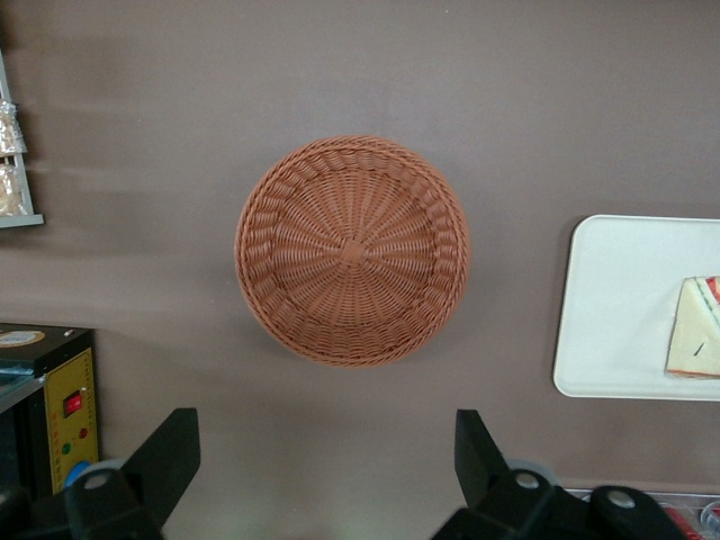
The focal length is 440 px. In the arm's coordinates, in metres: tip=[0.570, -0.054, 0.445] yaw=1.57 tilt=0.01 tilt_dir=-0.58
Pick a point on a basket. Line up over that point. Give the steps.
Basket: at (353, 242)
Going straight down, the gripper lands at: (354, 258)
Error right in the image ≈ 0.000 m
Error up in the image ≈ 0.022 m
Image right, in the arm's axes = (cos(yaw), sin(yaw)) = (cos(1.57), sin(1.57)) = (0.001, 1.000)
Image up, in the arm's axes = (-sin(yaw), cos(yaw)) = (-1.000, 0.001)
Move = error right × image right + error up × image up = 0.000 × (0.001, 1.000) + 0.022 × (-1.000, 0.001) = (-0.022, 0.000) m
Target = tip + move = (0.570, -0.054) + (-0.022, 0.000) = (0.548, -0.054) m
Distance to move = √((-0.022)² + 0.000²) = 0.022 m
Lined up before moving (within 0.02 m)? 0.022 ≥ 0.02, so no
